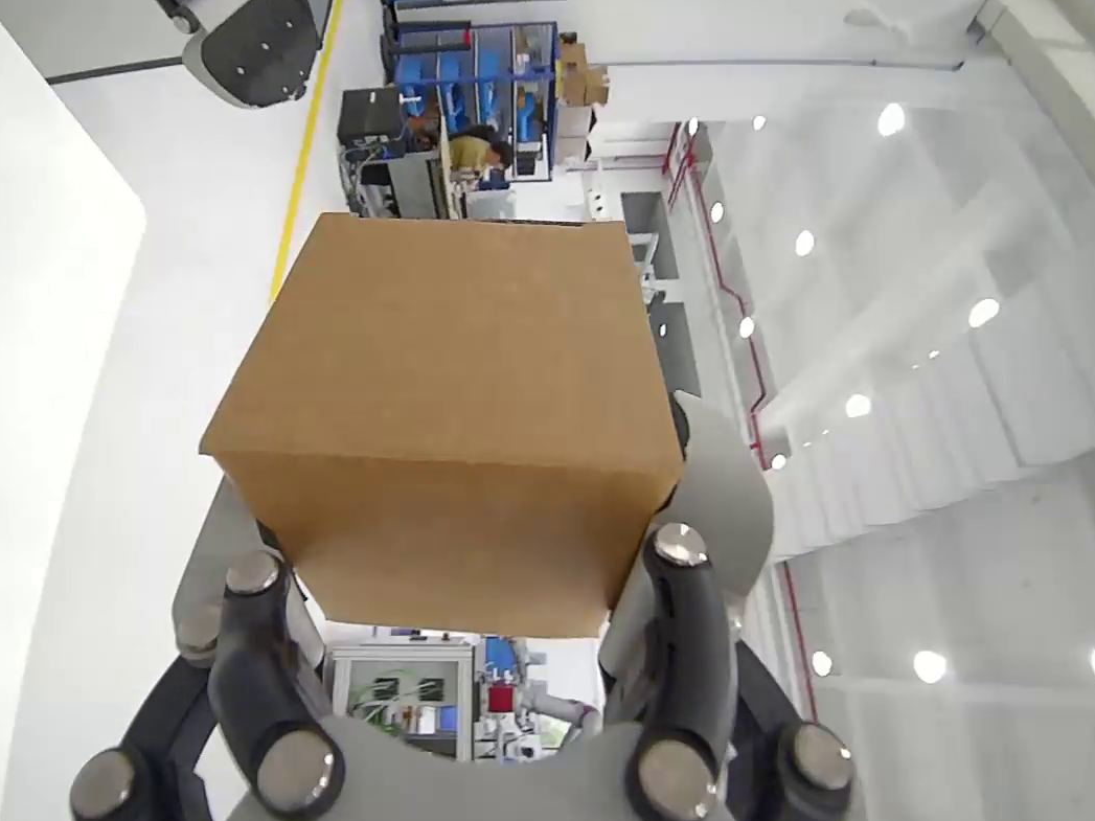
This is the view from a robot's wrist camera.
the carton width estimate (centimeters) = 8
